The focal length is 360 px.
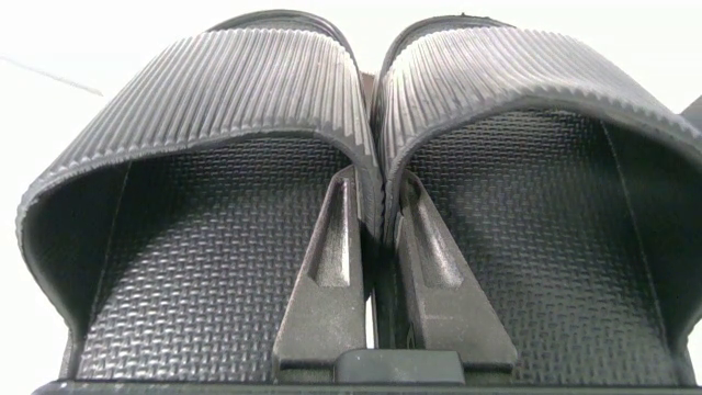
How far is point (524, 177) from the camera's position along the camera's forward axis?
0.122 meters

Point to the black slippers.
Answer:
[208,264]
